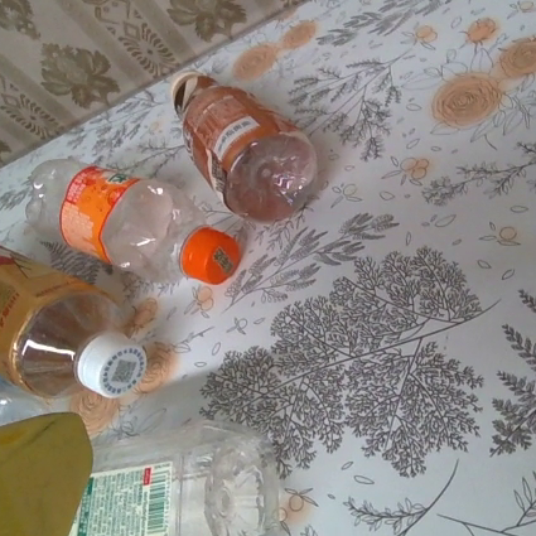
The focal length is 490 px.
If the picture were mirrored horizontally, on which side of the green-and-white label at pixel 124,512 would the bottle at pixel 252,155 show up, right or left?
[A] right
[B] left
[B] left
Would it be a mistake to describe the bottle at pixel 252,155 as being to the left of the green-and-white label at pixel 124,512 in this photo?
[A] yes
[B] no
[A] yes
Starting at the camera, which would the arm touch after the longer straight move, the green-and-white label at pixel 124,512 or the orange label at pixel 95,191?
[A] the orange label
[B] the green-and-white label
[A] the orange label
